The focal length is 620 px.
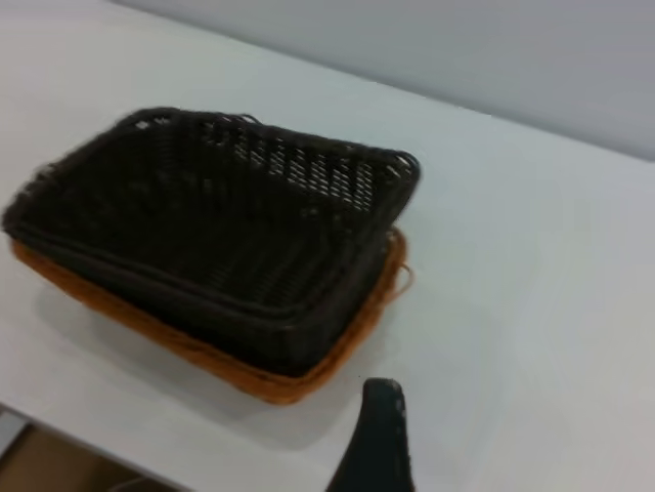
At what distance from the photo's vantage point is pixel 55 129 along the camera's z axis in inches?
27.97

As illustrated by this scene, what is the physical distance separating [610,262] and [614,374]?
0.128 meters

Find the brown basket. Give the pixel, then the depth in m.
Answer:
(257,374), 0.442 m

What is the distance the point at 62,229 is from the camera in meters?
0.540

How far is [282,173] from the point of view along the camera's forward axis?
584mm

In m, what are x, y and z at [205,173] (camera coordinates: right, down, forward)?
(-0.116, -0.077, 0.618)

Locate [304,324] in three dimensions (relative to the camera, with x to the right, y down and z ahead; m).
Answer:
(-0.011, 0.045, 0.383)

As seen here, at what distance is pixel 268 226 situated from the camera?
0.614 m

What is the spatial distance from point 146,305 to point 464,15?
0.494 meters

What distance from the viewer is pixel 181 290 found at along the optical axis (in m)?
0.409

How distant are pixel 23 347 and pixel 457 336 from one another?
1.244ft

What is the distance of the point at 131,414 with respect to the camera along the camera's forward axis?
19.95 inches

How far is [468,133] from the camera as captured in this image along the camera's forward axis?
2.416ft

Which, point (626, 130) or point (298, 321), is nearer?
point (298, 321)

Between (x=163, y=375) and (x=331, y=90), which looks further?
(x=331, y=90)

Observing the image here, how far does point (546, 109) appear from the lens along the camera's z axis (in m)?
0.756

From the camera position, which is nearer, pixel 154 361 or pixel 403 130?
pixel 154 361

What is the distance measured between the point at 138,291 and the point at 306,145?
202 mm
